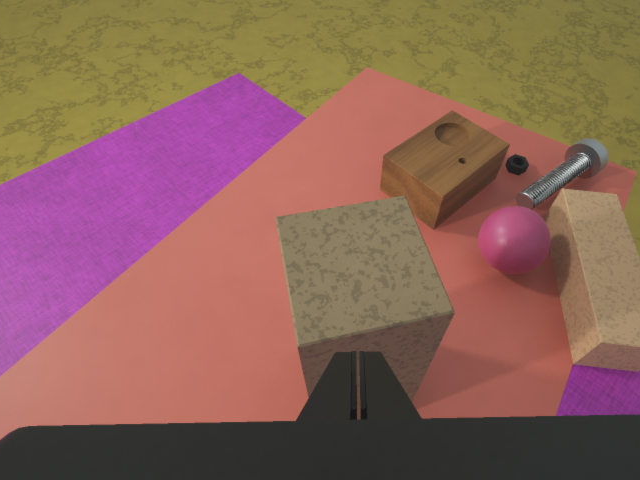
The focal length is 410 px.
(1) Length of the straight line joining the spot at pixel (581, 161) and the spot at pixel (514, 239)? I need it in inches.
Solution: 6.1
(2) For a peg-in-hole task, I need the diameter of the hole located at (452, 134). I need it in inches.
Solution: 1.4
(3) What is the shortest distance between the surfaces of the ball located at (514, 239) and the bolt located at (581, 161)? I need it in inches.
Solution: 1.0
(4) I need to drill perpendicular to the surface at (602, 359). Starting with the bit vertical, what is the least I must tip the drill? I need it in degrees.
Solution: 90
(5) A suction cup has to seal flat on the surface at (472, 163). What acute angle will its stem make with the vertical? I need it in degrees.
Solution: 1
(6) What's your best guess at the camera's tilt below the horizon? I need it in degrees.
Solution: 53
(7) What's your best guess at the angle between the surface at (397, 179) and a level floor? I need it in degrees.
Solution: 90
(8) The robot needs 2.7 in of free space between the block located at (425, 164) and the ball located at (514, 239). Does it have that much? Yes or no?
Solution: No
